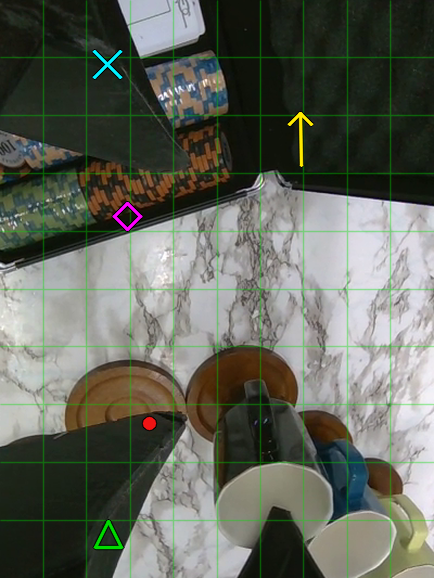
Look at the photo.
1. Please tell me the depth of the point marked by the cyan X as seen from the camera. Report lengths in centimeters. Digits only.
8.7
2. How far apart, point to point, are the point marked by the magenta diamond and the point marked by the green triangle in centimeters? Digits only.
25.0
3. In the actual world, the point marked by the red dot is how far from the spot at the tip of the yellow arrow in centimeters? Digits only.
22.5
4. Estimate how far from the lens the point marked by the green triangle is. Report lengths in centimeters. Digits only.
7.9
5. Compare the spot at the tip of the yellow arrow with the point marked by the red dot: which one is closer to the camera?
point marked by the red dot
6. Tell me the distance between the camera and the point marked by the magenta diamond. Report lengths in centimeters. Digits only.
30.5
